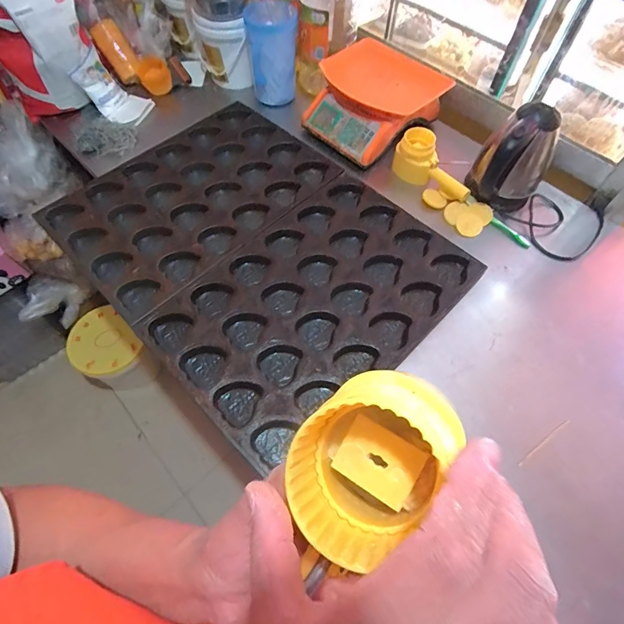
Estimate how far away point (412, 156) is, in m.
0.864
